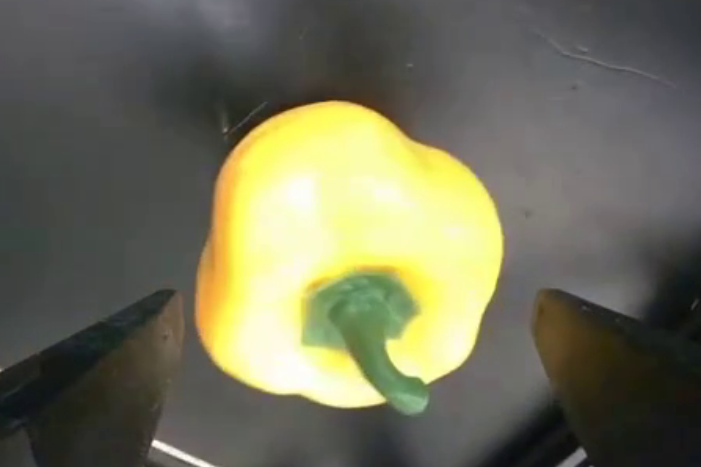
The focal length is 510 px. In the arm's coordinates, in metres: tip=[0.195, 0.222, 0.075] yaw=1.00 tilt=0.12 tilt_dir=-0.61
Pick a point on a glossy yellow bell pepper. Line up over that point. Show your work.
Glossy yellow bell pepper: pixel (348, 249)
Spot straight below the gripper: (371, 316)
Gap right in the image ~ -0.004 m
Gap up in the image ~ 0.013 m
Image right, in the arm's axes = (cos(yaw), sin(yaw)) = (cos(1.00), sin(1.00)) = (0.540, 0.841)
Image up, in the arm's axes = (-sin(yaw), cos(yaw)) = (-0.841, 0.540)
Move = gap right * image right + gap up * image up = -0.004 * (0.540, 0.841) + 0.013 * (-0.841, 0.540) = (-0.013, 0.004) m
Target = tip + move = (0.195, 0.222) + (-0.013, 0.004) = (0.182, 0.226) m
Length of the move = sqrt((-0.013)**2 + 0.004**2) = 0.014 m
Lined up already (within 0.02 m)? 0.014 < 0.02, so yes
